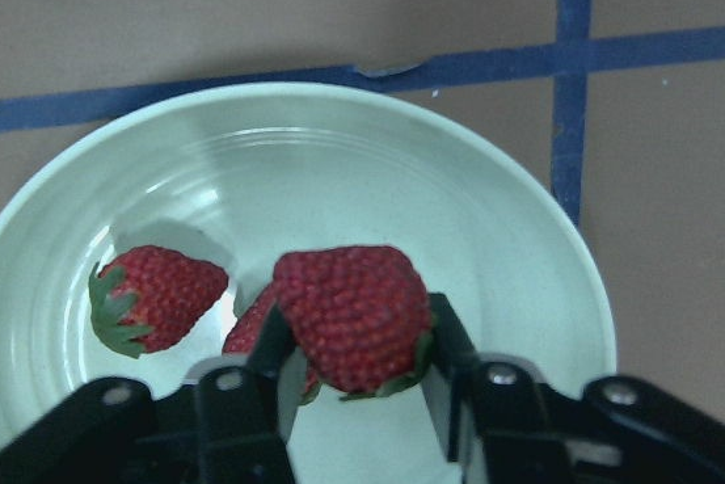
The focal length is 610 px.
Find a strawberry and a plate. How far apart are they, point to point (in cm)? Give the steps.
Strawberry: at (152, 293), depth ≈ 16.6 cm
Plate: at (236, 176), depth ≈ 17.8 cm
Offset in the image plane ≈ 3.8 cm
Depth offset = 17.8 - 16.6 = 1.2 cm
Total distance = sqrt(offset in the image plane^2 + depth offset^2) = sqrt(3.8^2 + 1.2^2) = 4.0 cm
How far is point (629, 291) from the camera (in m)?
0.20
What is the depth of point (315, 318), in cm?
13.3
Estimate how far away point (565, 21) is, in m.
0.17
